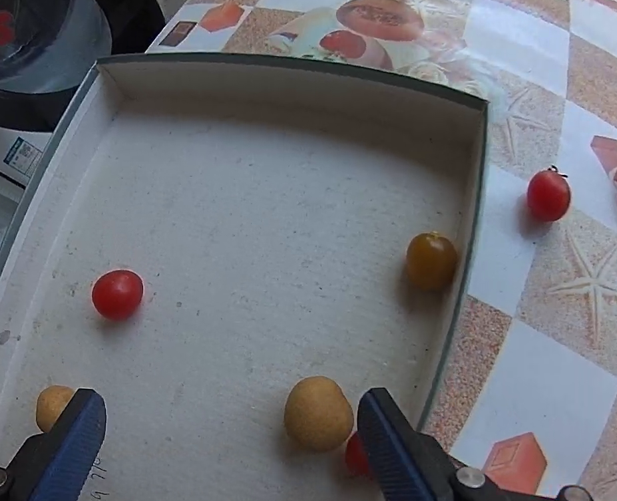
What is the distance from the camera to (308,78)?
0.178 m

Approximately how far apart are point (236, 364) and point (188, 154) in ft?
0.359

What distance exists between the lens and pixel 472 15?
208 mm

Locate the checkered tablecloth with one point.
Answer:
[572, 33]

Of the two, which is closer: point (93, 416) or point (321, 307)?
point (93, 416)

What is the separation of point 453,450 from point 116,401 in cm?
15.1

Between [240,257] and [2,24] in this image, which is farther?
[2,24]

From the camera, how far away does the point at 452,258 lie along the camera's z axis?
150mm

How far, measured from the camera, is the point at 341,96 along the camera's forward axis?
0.594 ft

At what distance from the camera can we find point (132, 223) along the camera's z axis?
194 millimetres

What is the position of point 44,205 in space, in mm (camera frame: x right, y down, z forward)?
(-141, -28, 188)

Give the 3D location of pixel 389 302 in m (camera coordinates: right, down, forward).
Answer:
(0.033, 0.020, 0.164)

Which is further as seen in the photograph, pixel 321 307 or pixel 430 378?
pixel 321 307

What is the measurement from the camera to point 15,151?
2.288 feet

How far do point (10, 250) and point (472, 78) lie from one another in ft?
0.850

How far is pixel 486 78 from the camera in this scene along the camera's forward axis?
0.632ft

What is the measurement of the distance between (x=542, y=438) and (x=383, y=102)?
0.159 m

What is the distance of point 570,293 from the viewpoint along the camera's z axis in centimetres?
15.5
